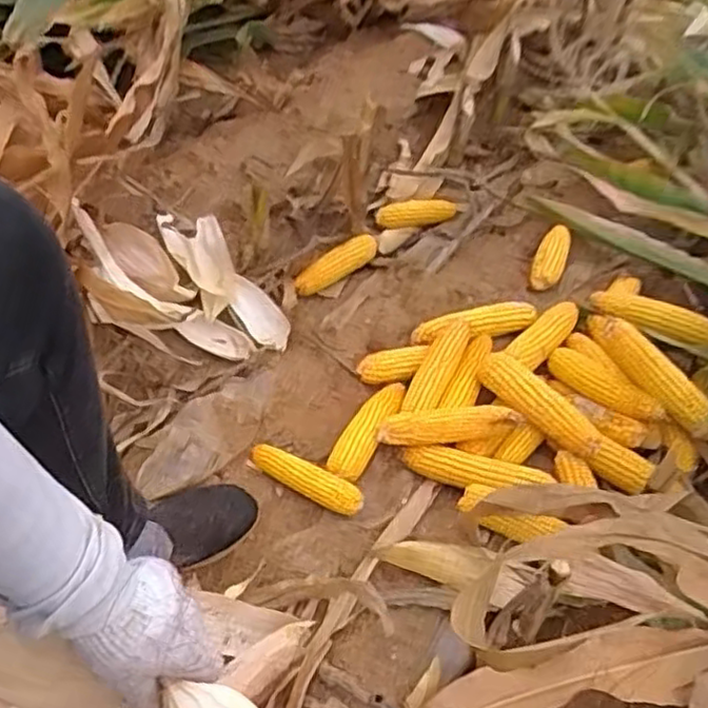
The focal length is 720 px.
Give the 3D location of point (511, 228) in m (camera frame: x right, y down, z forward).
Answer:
(0.265, -0.202, 1.313)

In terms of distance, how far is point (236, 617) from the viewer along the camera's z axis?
30.10 inches

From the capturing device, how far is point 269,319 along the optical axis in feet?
3.891

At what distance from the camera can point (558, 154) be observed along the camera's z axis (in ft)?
4.738

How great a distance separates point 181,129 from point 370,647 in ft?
3.925

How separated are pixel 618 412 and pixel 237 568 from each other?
1.839ft

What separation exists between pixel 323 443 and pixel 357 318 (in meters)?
0.234

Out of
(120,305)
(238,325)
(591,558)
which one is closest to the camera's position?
(591,558)

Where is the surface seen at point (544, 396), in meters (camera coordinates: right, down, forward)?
(0.255, 0.066, 1.001)

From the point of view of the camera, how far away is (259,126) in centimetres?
142.4

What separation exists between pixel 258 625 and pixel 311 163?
0.842 meters

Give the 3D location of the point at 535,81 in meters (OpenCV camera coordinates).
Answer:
(0.358, -0.528, 1.599)

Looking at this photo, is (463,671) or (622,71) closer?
(463,671)

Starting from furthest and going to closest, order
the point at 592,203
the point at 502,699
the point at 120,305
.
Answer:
the point at 592,203 → the point at 120,305 → the point at 502,699

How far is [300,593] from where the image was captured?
2.676 ft

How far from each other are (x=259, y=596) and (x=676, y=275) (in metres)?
0.854

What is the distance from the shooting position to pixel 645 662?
0.765 meters

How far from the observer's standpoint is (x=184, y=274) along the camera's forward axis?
1.169 meters

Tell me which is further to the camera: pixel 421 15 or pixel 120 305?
pixel 421 15

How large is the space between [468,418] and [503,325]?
0.222m

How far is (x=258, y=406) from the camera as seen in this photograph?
1011mm

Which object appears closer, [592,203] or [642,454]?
[642,454]

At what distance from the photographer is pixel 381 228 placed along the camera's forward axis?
54.01 inches
